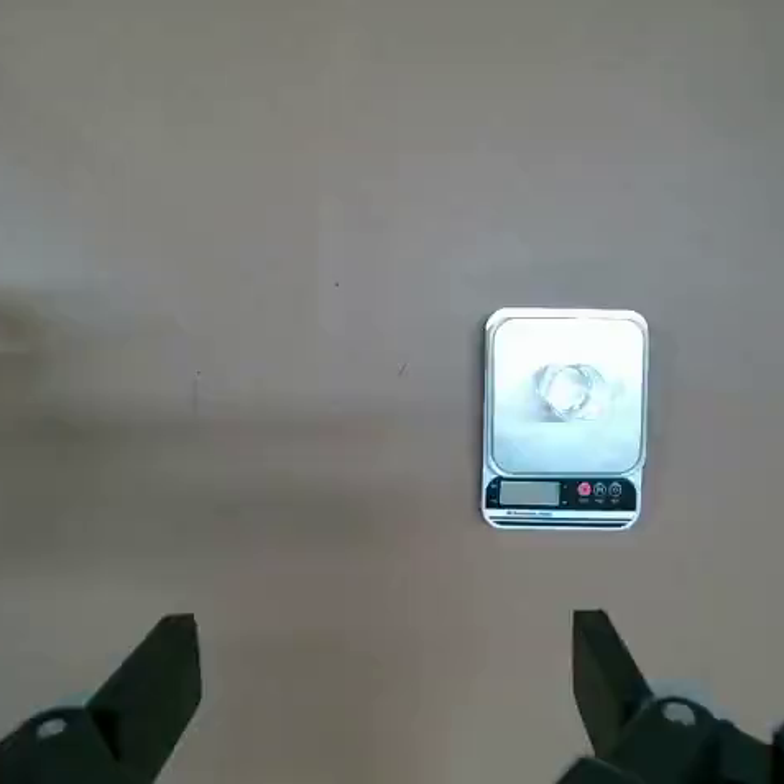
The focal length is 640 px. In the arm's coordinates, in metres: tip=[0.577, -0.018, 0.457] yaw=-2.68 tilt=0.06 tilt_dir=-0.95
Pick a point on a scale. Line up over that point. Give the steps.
Scale: pixel (564, 490)
Spot straight below the gripper: (423, 422)
Gap right in the picture ≈ 0.129 m
Gap up in the picture ≈ -0.062 m
Picture right, in the arm's axes = (cos(yaw), sin(yaw)) = (cos(-2.68), sin(-2.68)) = (-0.895, -0.445)
Picture up, in the arm's axes = (-sin(yaw), cos(yaw)) = (0.445, -0.895)
Move = gap right × picture right + gap up × picture up = 0.129 × (-0.895, -0.445) + (-0.062) × (0.445, -0.895) = (-0.143, -0.002) m
Target = tip + move = (0.577, -0.018) + (-0.143, -0.002) = (0.434, -0.020) m
Length of the move = √((-0.143)² + (-0.002)²) = 0.143 m
Already lined up (within 0.02 m)? 0.143 ≥ 0.02, so no
